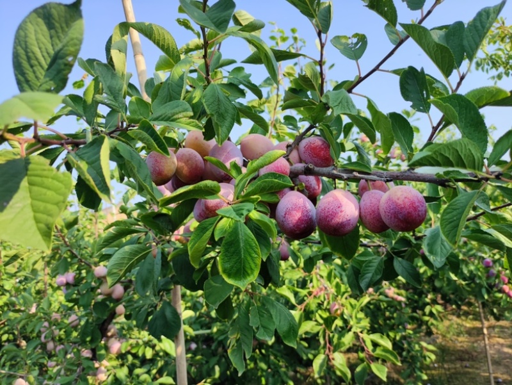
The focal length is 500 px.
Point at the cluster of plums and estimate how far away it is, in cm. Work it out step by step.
Position in the image: (292, 202)
Edges: (148, 155), (424, 217)
Size in the image = √((424 - 148)² + (217 - 155)²) = 283 px
Physical size ≈ 31.7 cm
Distance = focal length × physical size / size in the image = 500 × 31.7 / 283 = 56.0 cm
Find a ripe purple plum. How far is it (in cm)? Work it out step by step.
Position in the image: (337, 212)
Edges: (330, 234), (344, 190)
Size in the image = √((344 - 330)² + (234 - 190)²) = 46 px
Physical size ≈ 5.1 cm
Distance = focal length × physical size / size in the image = 500 × 5.1 / 46 = 55.4 cm
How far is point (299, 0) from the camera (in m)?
0.554
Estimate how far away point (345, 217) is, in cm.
54.3
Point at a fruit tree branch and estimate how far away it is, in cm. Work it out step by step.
Position in the image: (380, 175)
Edges: (290, 171), (493, 177)
Size in the image = √((493 - 290)² + (177 - 171)²) = 203 px
Physical size ≈ 22.3 cm
Distance = focal length × physical size / size in the image = 500 × 22.3 / 203 = 54.9 cm
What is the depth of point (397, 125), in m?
0.572
